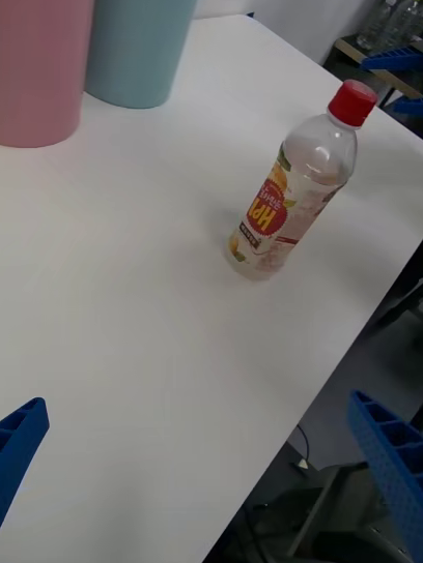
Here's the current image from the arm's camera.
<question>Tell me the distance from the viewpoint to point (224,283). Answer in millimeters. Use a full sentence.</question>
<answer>From the viewpoint of this photo, point (224,283) is 410 mm away.</answer>
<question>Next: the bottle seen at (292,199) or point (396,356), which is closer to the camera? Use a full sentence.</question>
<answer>Between the bottle seen at (292,199) and point (396,356), the one closer to the camera is the bottle seen at (292,199).</answer>
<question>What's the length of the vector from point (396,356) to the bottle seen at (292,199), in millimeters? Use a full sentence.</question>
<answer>distance from point (396,356) to the bottle seen at (292,199) is roughly 1459 mm</answer>
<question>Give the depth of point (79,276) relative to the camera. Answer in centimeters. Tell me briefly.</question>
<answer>The camera is separated from point (79,276) by 34.9 cm.</answer>
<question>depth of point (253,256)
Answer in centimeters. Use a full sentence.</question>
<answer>The estimated depth of point (253,256) from the camera is 40.5 cm.</answer>
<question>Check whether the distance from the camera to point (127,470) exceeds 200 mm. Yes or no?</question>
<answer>Yes.</answer>
